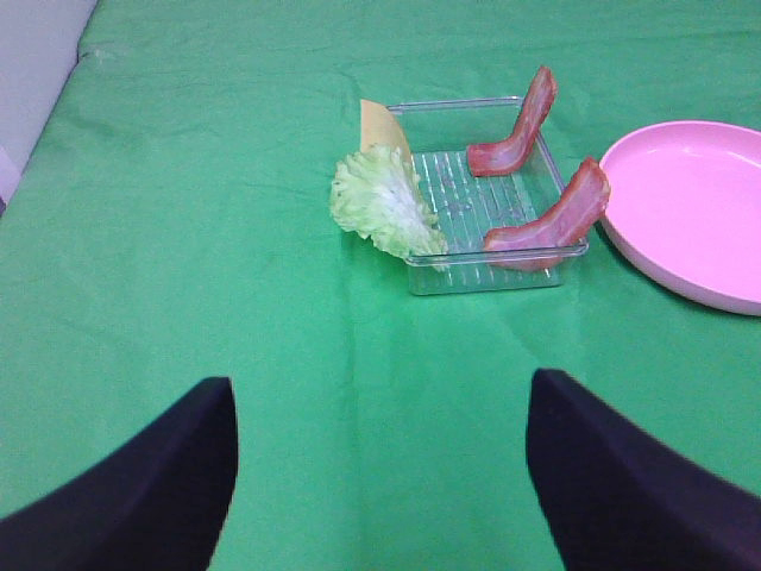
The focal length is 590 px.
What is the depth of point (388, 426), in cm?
38.0
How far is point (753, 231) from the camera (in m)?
0.487
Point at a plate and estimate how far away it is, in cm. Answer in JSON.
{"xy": [683, 214], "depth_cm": 50.0}
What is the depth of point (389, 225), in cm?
42.3
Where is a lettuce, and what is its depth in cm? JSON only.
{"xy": [376, 201], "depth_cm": 43.6}
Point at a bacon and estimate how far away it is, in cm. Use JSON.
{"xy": [501, 157], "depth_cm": 54.6}
